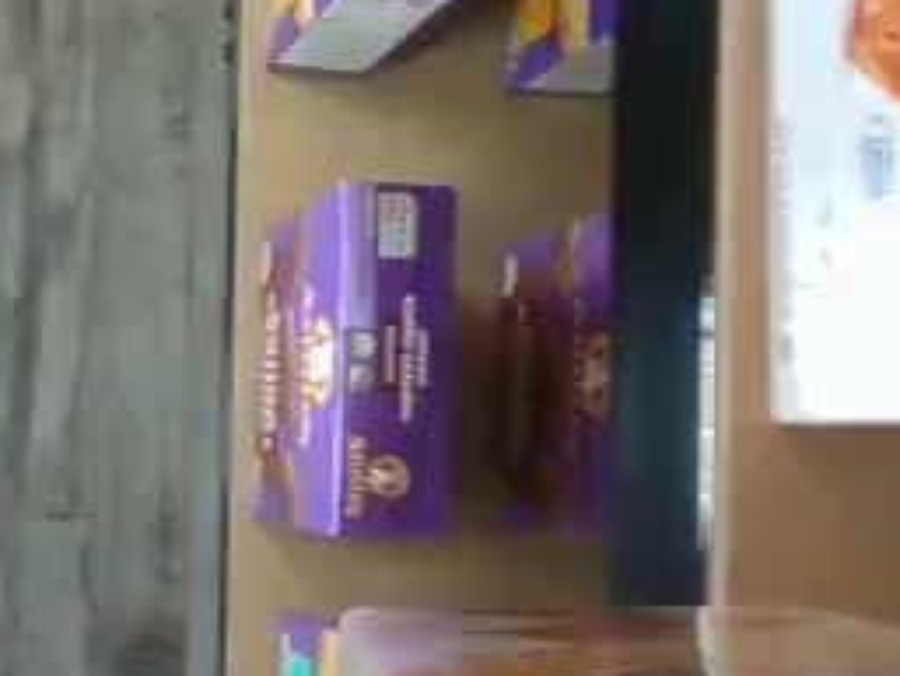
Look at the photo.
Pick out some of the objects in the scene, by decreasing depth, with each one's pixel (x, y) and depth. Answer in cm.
1. purple box: [555, 323], 93.0 cm
2. purple box: [355, 292], 81.3 cm

